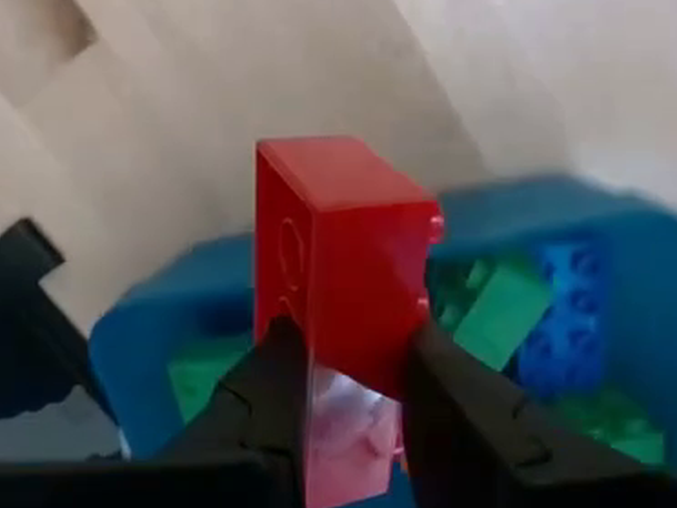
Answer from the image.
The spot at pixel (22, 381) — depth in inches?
In this image, the depth of the spot at pixel (22, 381) is roughly 11 in.

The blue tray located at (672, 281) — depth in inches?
In this image, the depth of the blue tray located at (672, 281) is roughly 7 in.

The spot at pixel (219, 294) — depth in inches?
In this image, the depth of the spot at pixel (219, 294) is roughly 7 in.

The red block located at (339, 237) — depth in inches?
In this image, the depth of the red block located at (339, 237) is roughly 3 in.

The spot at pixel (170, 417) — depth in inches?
In this image, the depth of the spot at pixel (170, 417) is roughly 9 in.

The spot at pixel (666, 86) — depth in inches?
In this image, the depth of the spot at pixel (666, 86) is roughly 8 in.

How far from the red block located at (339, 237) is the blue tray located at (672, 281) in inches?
The direct distance between the blue tray located at (672, 281) and the red block located at (339, 237) works out to 6 in.

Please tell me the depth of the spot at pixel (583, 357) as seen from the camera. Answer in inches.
The depth at the spot at pixel (583, 357) is 9 in.

